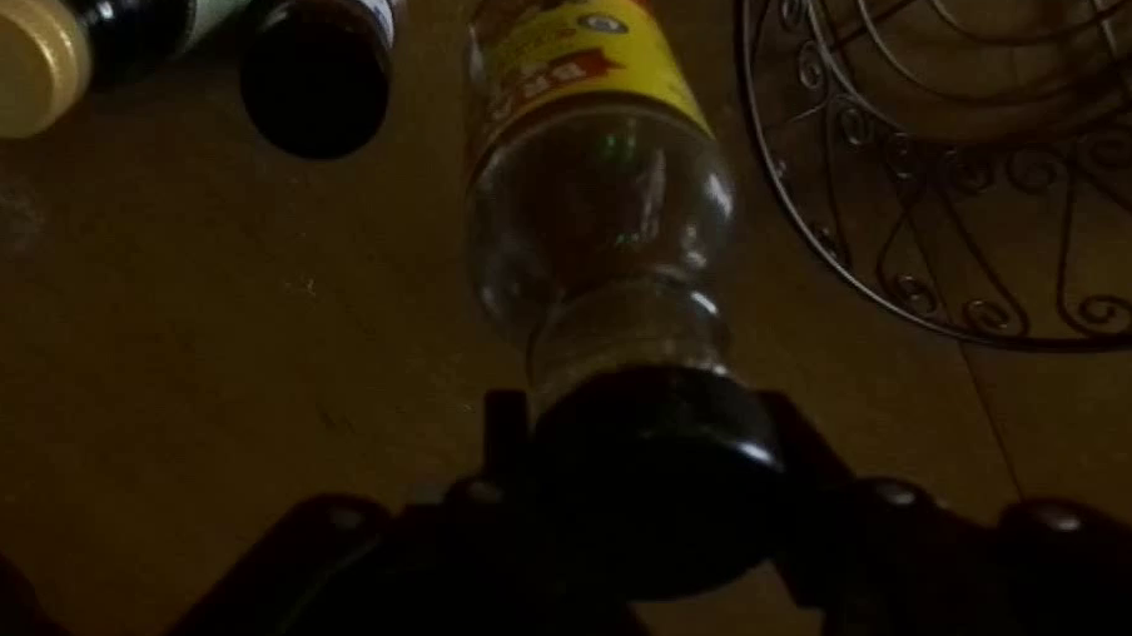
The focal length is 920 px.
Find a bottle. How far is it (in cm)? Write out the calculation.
Location: (313, 79)
Edge pixels: (251, 40), (391, 65)
Size in the image = sqrt((391 - 251)^2 + (65 - 40)^2) = 142 px
Actual size: about 4.6 cm
Depth = focal length * actual size / size in the image = 920 * 4.6 / 142 = 29.8 cm
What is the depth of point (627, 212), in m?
0.177
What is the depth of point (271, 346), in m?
0.506
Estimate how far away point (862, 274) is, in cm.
45.0
